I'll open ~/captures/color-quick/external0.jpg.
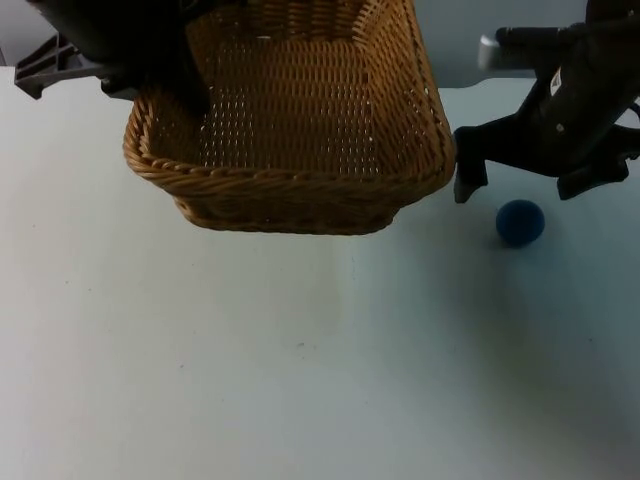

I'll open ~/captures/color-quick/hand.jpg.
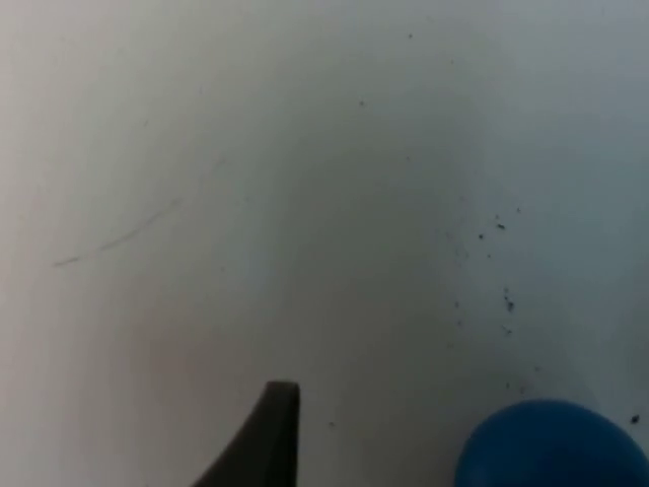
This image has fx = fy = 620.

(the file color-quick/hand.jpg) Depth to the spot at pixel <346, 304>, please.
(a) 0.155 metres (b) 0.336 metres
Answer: a
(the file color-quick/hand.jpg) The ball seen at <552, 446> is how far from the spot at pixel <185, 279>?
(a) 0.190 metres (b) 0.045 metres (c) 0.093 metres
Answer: c
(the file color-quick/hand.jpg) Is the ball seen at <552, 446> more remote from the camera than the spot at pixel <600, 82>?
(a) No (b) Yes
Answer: a
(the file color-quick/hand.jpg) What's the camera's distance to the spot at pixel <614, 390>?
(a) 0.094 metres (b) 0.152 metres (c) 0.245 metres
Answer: b
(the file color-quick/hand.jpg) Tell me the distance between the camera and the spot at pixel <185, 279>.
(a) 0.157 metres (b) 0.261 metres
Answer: a
